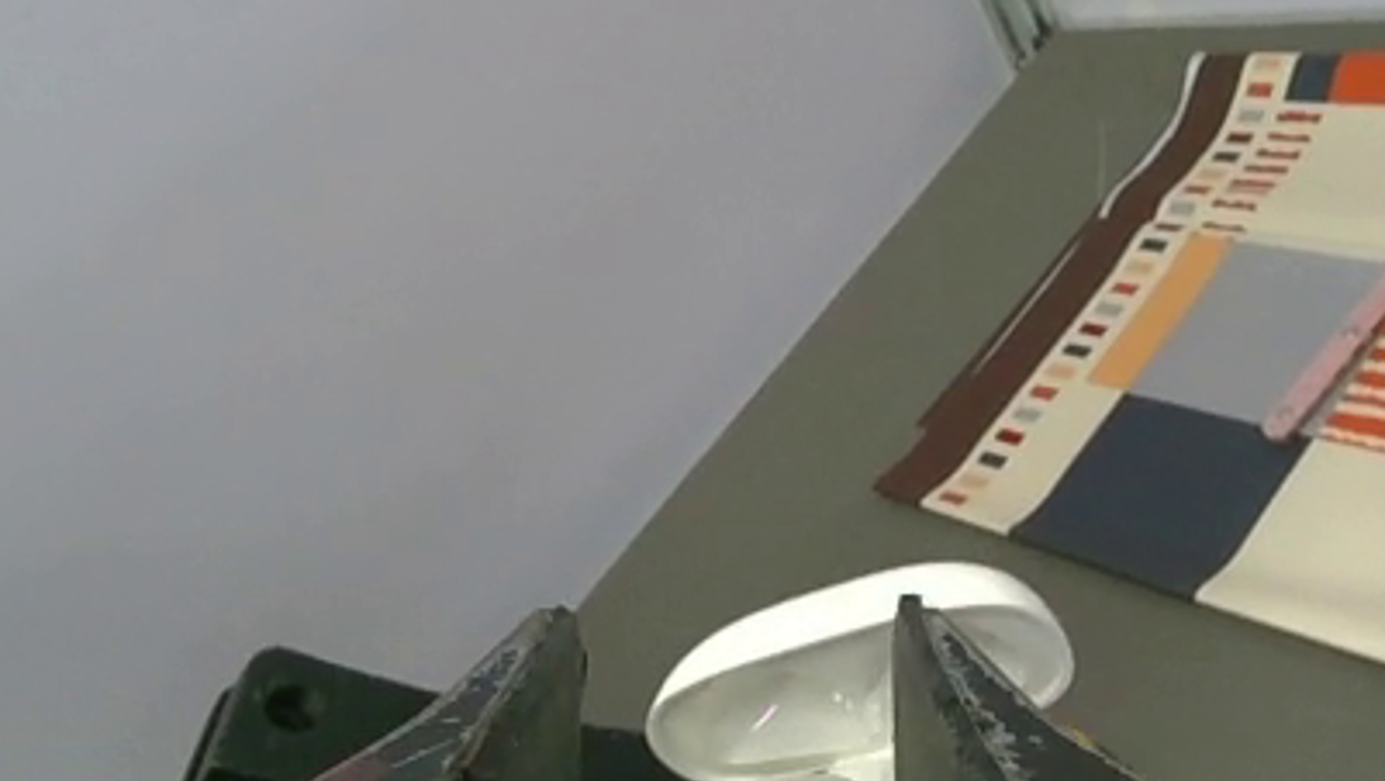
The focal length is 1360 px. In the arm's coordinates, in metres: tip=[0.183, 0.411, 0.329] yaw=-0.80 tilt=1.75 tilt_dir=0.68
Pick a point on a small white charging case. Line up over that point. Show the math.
Small white charging case: at (778, 710)
Where the gripper would land: (832, 758)
Error right in the image: about -0.006 m
Error up in the image: about 0.008 m
Image right, in the arm's axes = (cos(yaw), sin(yaw)) = (cos(-0.80), sin(-0.80)) = (0.697, -0.717)
Image up, in the arm's axes = (-sin(yaw), cos(yaw)) = (0.717, 0.697)
Move = error right * image right + error up * image up = -0.006 * (0.697, -0.717) + 0.008 * (0.717, 0.697) = (0.002, 0.010) m
New position = tip + move = (0.183, 0.411) + (0.002, 0.010) = (0.185, 0.421) m
Distance to move = sqrt(0.002^2 + 0.010^2) = 0.010 m
Lined up before moving (within 0.02 m)? 0.010 < 0.02, so yes
